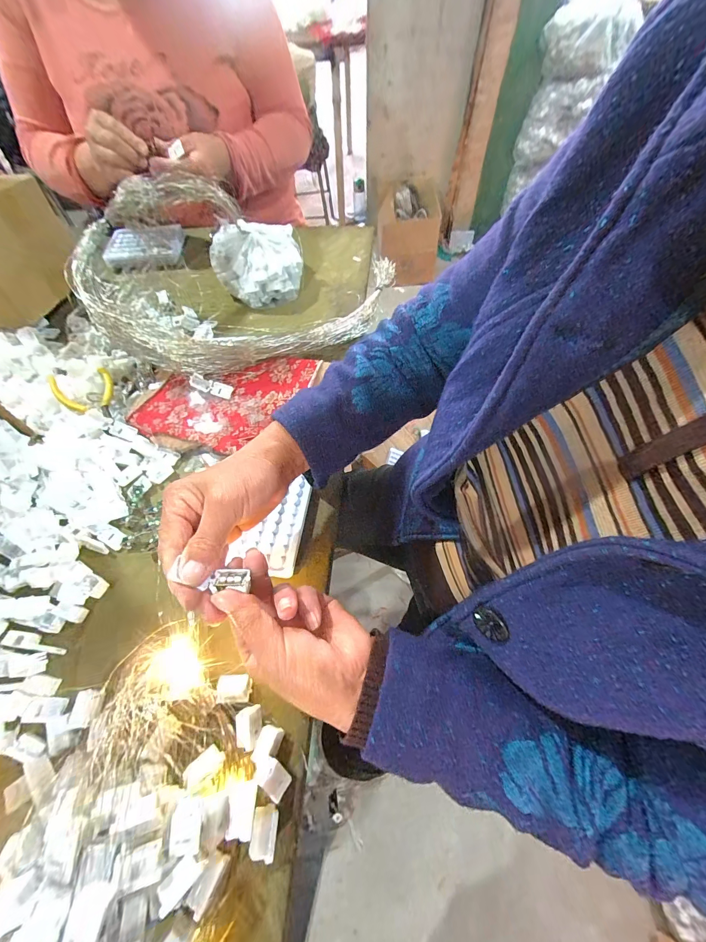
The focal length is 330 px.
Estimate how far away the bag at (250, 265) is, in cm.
54.4
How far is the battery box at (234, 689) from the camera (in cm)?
28.2
